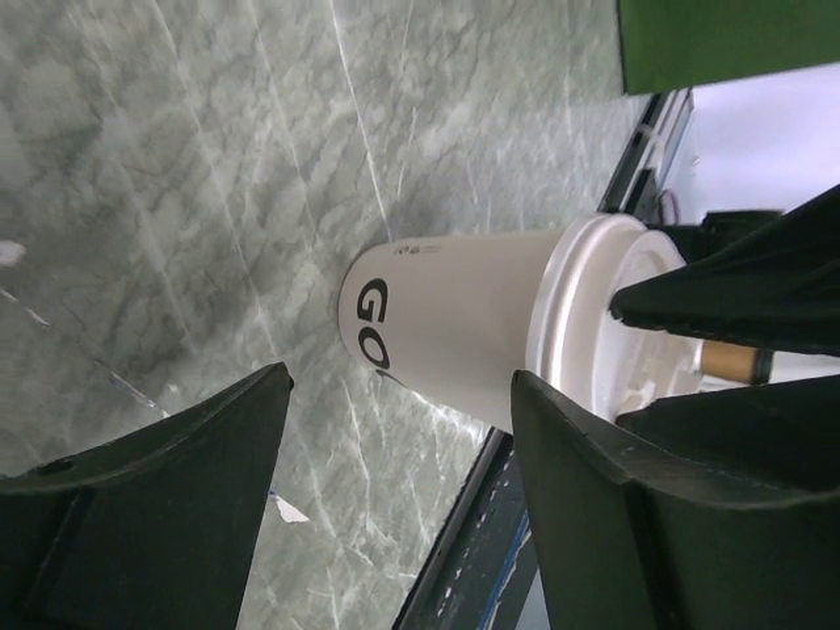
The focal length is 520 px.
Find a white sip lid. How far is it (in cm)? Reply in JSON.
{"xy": [613, 368], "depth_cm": 15.5}
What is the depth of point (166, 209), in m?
0.163
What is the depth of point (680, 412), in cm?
15.8
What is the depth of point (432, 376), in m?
0.187
